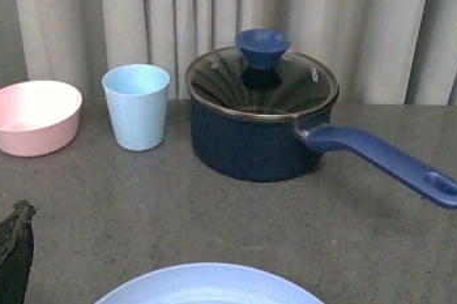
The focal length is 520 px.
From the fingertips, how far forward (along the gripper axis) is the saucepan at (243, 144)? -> 0.37 m
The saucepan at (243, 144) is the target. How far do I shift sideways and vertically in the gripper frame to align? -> right: 0.03 m, down: 0.23 m
